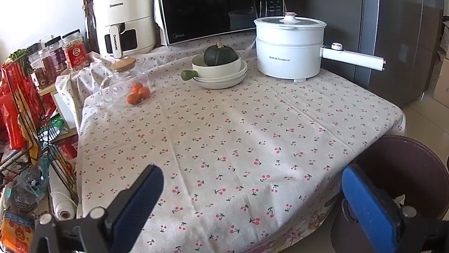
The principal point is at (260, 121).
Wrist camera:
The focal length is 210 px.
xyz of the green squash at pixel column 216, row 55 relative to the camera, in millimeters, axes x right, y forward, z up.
[-105, 603, 150]
